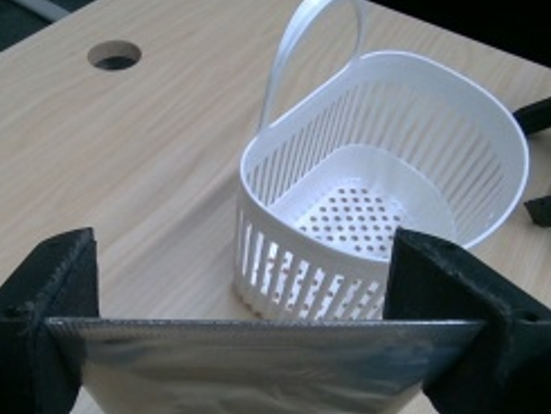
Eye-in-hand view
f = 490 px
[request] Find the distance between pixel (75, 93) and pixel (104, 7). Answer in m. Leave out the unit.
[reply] 0.141
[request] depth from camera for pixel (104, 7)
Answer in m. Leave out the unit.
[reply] 0.489
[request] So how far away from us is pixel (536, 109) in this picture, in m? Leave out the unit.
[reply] 0.416
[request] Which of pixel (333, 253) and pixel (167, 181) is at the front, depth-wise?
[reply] pixel (333, 253)
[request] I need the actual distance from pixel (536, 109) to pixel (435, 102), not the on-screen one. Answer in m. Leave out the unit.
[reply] 0.147
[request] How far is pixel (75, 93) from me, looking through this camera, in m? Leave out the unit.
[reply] 0.398
